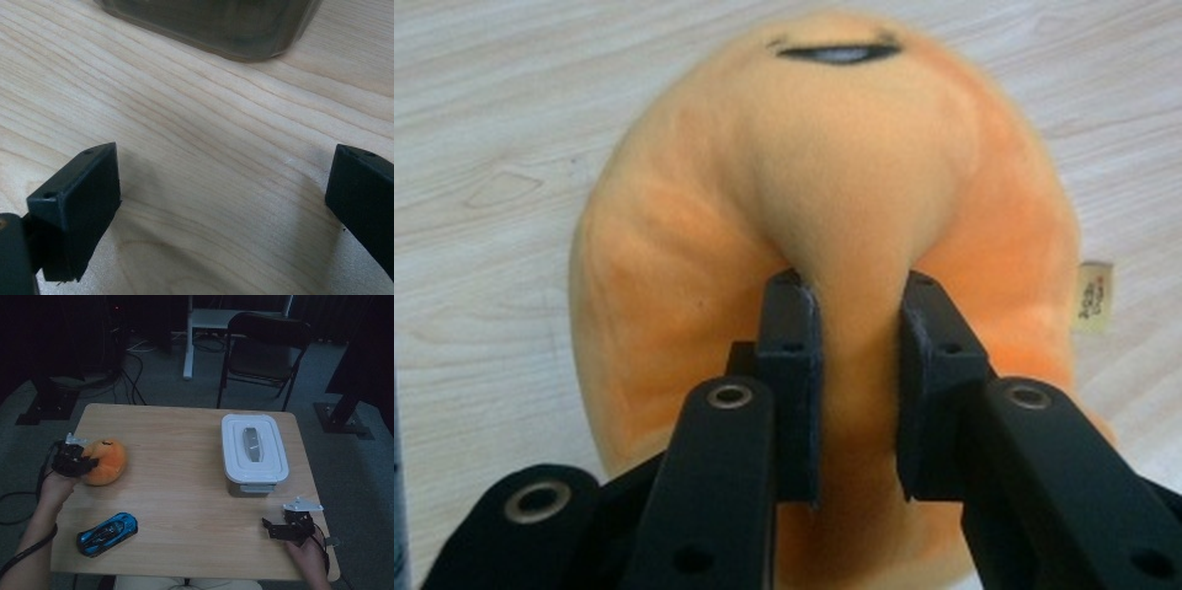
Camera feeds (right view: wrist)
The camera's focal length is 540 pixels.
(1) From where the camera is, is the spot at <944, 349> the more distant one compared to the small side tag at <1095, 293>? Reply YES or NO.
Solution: NO
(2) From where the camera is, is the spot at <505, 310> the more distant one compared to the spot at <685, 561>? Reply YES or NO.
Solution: YES
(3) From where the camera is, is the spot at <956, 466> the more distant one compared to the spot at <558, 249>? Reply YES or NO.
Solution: NO
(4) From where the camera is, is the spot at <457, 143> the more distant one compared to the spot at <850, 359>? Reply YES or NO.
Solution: YES
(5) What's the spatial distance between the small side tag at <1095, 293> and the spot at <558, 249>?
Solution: 20.7 centimetres
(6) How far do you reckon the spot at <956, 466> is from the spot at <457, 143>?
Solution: 25.0 centimetres
